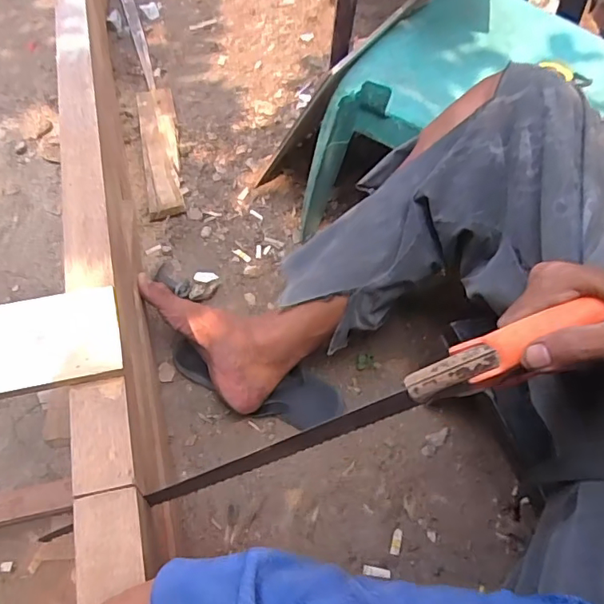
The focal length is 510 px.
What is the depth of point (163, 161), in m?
0.99
